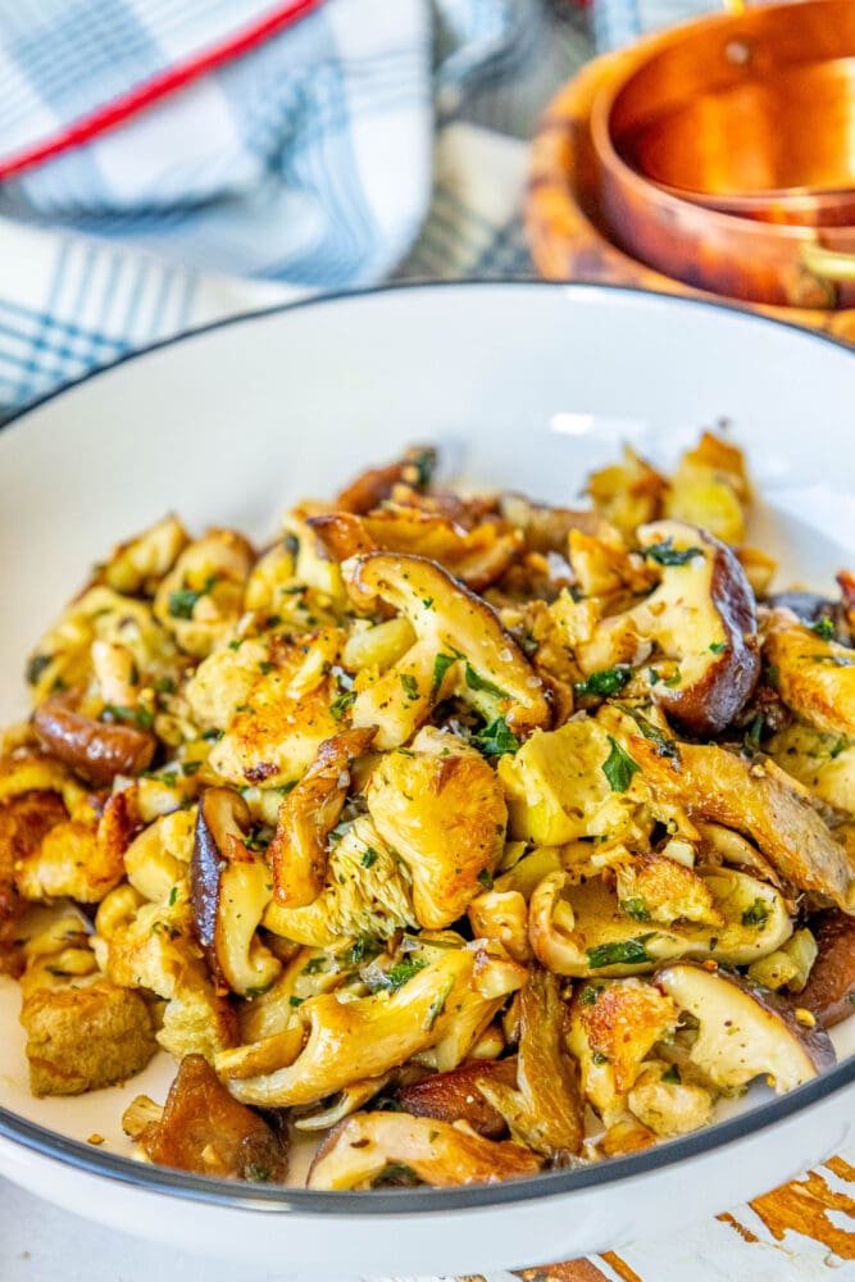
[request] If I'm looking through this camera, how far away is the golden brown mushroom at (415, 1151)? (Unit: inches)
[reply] about 16.7 inches
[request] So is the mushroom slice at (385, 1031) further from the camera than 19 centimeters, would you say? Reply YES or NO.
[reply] YES
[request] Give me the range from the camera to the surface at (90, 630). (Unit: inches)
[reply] about 22.5 inches
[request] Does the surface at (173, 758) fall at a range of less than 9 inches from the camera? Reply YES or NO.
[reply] NO
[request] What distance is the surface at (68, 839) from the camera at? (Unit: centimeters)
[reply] about 50.8 centimeters
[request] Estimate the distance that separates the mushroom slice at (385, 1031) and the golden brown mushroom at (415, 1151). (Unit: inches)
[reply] about 1.1 inches
